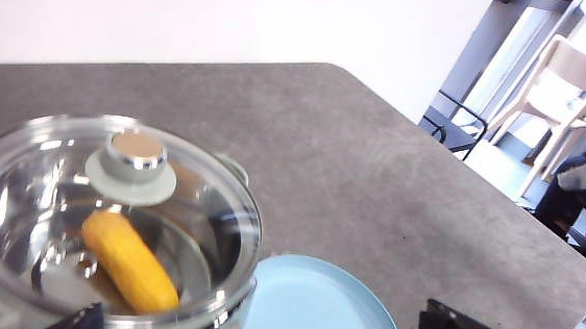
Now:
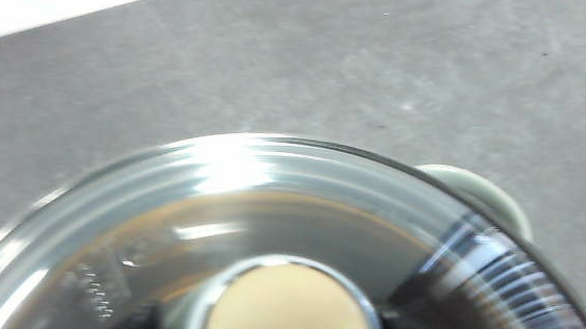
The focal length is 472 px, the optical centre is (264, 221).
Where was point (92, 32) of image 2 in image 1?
[21, 75]
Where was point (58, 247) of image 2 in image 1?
[35, 144]
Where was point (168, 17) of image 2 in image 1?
[77, 77]
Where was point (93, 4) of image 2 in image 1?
[23, 58]
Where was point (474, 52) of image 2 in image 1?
[269, 136]
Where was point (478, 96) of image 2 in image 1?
[265, 157]
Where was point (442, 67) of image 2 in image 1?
[248, 139]
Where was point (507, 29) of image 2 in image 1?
[290, 128]
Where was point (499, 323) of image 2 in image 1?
[226, 203]
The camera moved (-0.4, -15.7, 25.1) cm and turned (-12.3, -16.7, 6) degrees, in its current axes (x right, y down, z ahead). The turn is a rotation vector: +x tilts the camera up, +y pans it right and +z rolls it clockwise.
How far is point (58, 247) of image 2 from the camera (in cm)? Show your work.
In image 1: (35, 144)
Lens distortion: small
Corrected for the turn = (35, 144) rotated by (12.3, 16.7, -6) degrees = (169, 64)
Parallax in y = 64 − 247 = -183 px
Pixels from centre = 64 − 221 = -157 px
Depth = (focal length × move down − pixels from centre × move ahead) ÷ parallax = (472 × (-15.7) − (-157) × 25.1) ÷ (-183) = (-7410.4 − (-3940.7)) ÷ (-183) = -3469.7 ÷ (-183) = 19.0 cm
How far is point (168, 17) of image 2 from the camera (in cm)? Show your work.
In image 1: (77, 77)
Lens distortion: small
Corrected for the turn = (77, 77) rotated by (12.3, 16.7, -6) degrees = (195, -13)
Parallax in y = -13 − 17 = -30 px
Pixels from centre = -13 − 221 = -234 px
Depth = (focal length × move down − pixels from centre × move ahead) ÷ parallax = (472 × (-15.7) − (-234) × 25.1) ÷ (-30) = (-7410.4 − (-5873.4)) ÷ (-30) = -1537 ÷ (-30) = 51.2 cm
